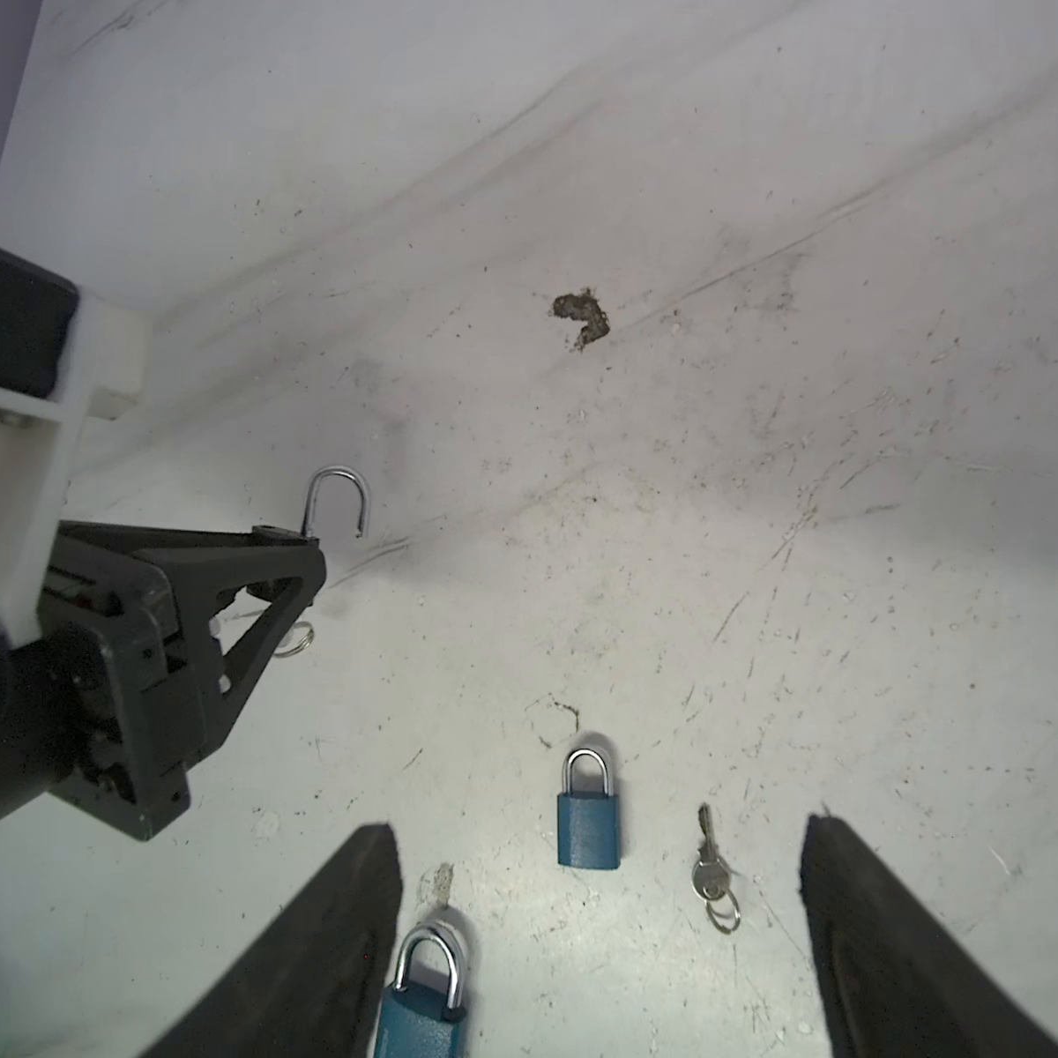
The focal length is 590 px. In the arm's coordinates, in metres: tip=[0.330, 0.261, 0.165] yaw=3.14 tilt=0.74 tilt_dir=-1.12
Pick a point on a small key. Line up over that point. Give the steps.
Small key: at (712, 872)
Going straight down, the gripper lands at: (728, 720)
Gap right in the image ≈ -0.009 m
Gap up in the image ≈ -0.051 m
Image right, in the arm's axes = (cos(yaw), sin(yaw)) = (cos(3.14), sin(3.14)) = (-1.000, 0.002)
Image up, in the arm's axes = (-sin(yaw), cos(yaw)) = (-0.002, -1.000)
Move = gap right × image right + gap up × image up = -0.009 × (-1.000, 0.002) + (-0.051) × (-0.002, -1.000) = (0.009, 0.051) m
Target = tip + move = (0.330, 0.261) + (0.009, 0.051) = (0.339, 0.312) m
Distance to move = √(0.009² + 0.051²) = 0.052 m
Lined up before the move (within 0.02 m)? 0.052 ≥ 0.02, so no
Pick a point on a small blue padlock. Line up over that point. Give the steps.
Small blue padlock: at (589, 813)
Going straight down, the gripper lands at: (728, 720)
Gap right in the image ≈ -0.054 m
Gap up in the image ≈ -0.033 m
Image right, in the arm's axes = (cos(yaw), sin(yaw)) = (cos(3.14), sin(3.14)) = (-1.000, 0.002)
Image up, in the arm's axes = (-sin(yaw), cos(yaw)) = (-0.002, -1.000)
Move = gap right × image right + gap up × image up = -0.054 × (-1.000, 0.002) + (-0.033) × (-0.002, -1.000) = (0.054, 0.033) m
Target = tip + move = (0.330, 0.261) + (0.054, 0.033) = (0.384, 0.294) m
Distance to move = √(0.054² + 0.033²) = 0.063 m
Lined up before the move (within 0.02 m)? 0.063 ≥ 0.02, so no
